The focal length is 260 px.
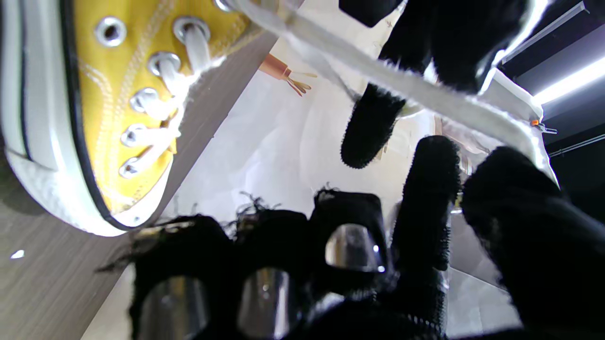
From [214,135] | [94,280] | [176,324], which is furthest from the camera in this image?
[214,135]

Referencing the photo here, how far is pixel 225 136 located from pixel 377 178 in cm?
35.3

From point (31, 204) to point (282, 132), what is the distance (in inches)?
17.35

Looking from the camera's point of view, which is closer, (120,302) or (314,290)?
(314,290)

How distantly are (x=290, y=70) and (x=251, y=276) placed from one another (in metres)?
0.602

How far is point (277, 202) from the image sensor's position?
1.610 feet

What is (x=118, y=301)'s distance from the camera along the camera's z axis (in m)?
0.358

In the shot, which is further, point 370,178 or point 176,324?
point 370,178

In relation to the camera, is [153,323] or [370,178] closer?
[153,323]

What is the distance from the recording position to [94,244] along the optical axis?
0.236 m

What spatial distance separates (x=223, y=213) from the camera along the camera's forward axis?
1.465 feet

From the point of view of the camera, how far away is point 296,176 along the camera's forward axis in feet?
1.720

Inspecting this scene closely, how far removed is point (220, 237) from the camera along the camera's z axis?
6.9cm

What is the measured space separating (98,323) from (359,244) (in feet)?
1.438

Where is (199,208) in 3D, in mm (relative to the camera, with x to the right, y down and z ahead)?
(-169, 58, 433)

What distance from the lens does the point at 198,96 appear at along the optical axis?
0.322 metres

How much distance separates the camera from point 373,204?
69mm

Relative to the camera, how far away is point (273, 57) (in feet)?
1.943

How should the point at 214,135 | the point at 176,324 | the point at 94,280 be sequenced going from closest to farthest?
1. the point at 176,324
2. the point at 94,280
3. the point at 214,135

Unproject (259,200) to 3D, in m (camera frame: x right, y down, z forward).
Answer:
(-0.076, 0.049, 0.478)

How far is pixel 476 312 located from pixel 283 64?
69.3cm

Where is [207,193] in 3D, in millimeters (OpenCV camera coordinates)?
(-160, 34, 447)

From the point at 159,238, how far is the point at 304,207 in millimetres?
447
